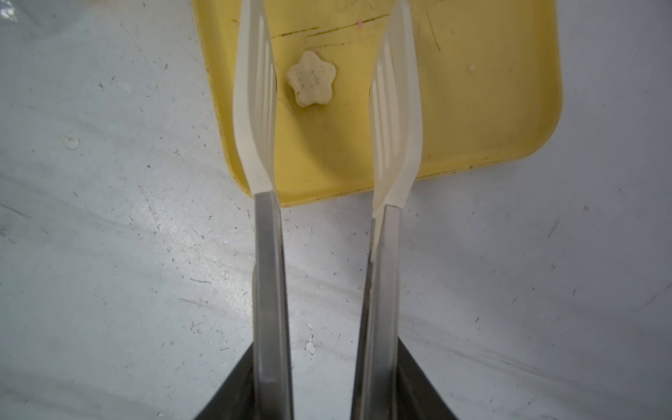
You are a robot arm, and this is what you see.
Estimate depth: the pale flower-shaped cookie seen at (311,79). Measure in centimetres.
Roughly 14.7 centimeters
Report the point-to-point distance between point (112,343) and the pale flower-shaped cookie seen at (311,79). Measure in centimetres.
Roughly 21.0 centimeters
Depth of point (429,330) from the viewer? Measure in centimetres.
Roughly 17.5 centimeters
Can you tell how far point (595,69) is from the camera? Measure in centimetres.
Roughly 16.9 centimeters
Could you check if point (112,343) is closer to the camera than 40 centimeters?
Yes
